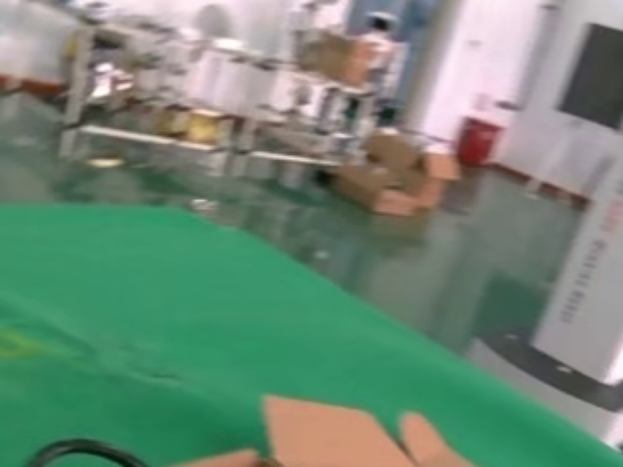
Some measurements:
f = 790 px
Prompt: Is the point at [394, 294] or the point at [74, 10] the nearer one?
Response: the point at [394, 294]

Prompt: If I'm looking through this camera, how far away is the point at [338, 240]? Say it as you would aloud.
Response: four hundred ten centimetres

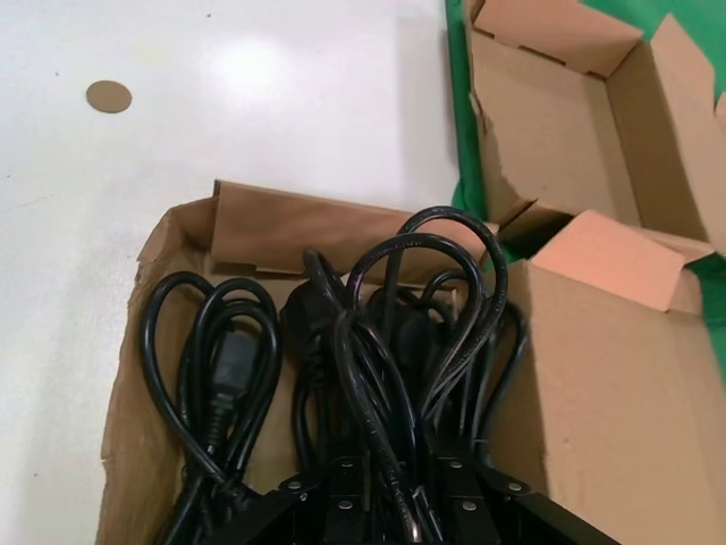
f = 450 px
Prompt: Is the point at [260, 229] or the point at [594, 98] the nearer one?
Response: the point at [260, 229]

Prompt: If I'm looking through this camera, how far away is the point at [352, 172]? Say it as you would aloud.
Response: thirty-three centimetres

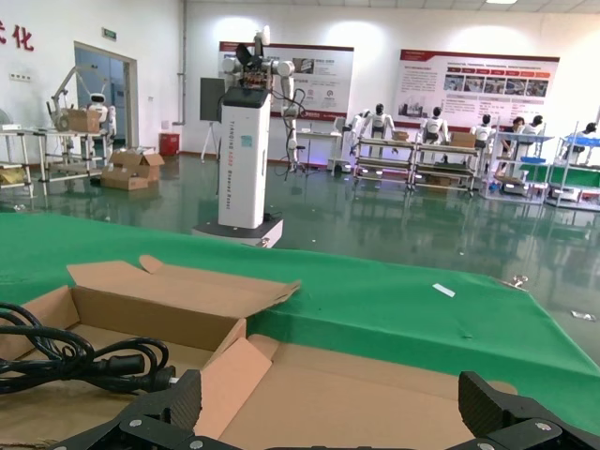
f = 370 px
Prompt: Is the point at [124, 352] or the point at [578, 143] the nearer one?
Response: the point at [124, 352]

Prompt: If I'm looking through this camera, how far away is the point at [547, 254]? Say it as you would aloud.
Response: three hundred thirty-six centimetres

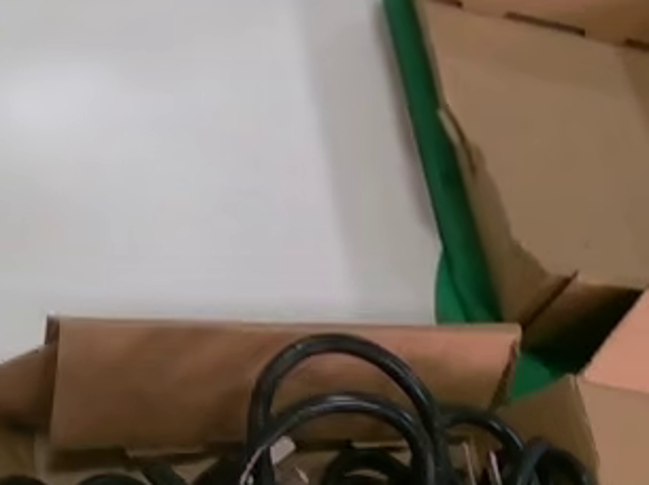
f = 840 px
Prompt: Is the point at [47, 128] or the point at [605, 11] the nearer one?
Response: the point at [47, 128]

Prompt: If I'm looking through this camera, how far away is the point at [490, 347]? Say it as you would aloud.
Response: thirty-two centimetres

